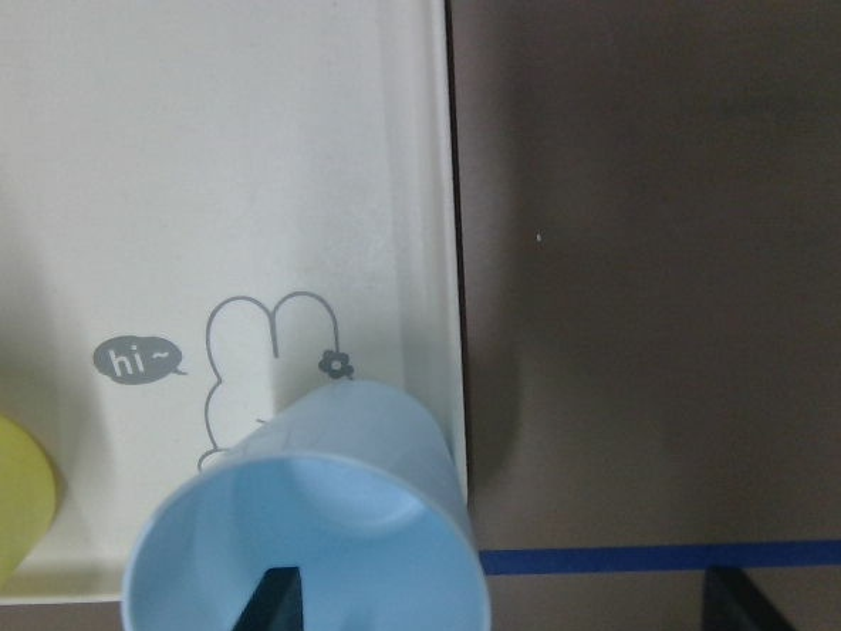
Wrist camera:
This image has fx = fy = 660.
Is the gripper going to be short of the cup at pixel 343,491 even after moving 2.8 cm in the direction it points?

yes

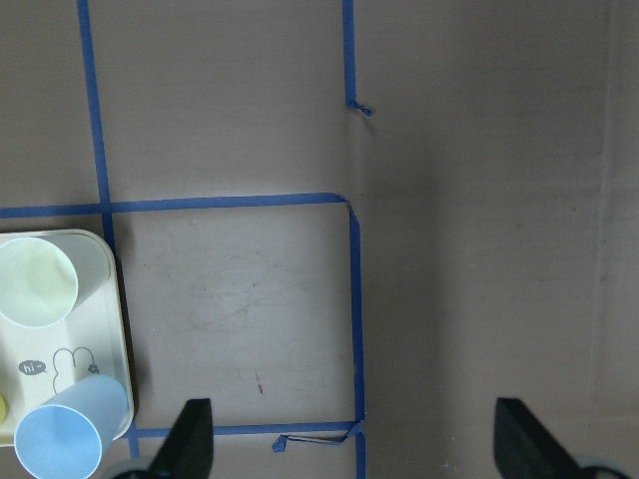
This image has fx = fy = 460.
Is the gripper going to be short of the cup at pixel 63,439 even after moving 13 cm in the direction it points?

yes

